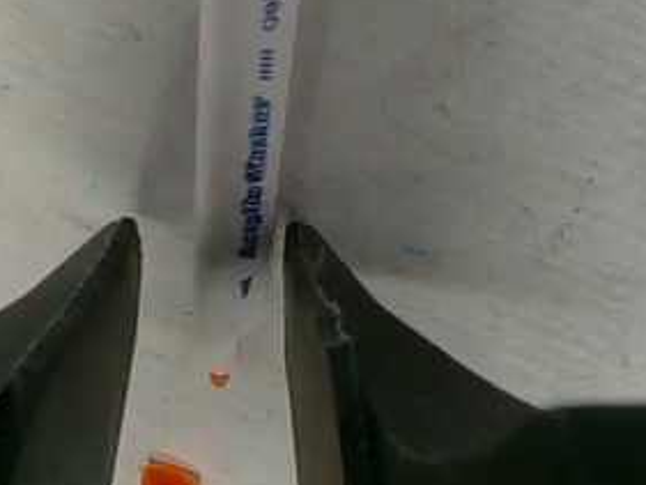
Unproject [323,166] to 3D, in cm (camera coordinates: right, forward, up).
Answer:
(0.0, 13.9, 1.2)

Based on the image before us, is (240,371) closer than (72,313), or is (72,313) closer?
(72,313)

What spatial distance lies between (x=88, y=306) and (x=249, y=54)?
38 mm

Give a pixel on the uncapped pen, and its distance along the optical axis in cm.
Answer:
(254, 42), 11.2 cm

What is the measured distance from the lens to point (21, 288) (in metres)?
0.181

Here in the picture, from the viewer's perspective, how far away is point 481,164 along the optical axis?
0.131 metres

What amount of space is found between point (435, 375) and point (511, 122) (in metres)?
0.048

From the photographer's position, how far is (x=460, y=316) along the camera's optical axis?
0.154m

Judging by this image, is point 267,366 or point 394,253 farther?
point 267,366

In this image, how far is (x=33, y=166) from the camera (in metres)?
0.155

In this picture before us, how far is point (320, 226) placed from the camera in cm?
14.7

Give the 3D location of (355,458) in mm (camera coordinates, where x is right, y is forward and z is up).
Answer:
(3, 80, -18)

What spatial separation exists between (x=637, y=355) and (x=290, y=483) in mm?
86

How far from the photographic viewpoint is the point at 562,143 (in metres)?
0.125

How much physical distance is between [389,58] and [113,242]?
2.02 inches

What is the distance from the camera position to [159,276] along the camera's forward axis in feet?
0.547

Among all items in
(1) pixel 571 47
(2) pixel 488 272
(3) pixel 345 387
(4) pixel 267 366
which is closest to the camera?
(3) pixel 345 387

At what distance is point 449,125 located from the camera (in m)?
0.128
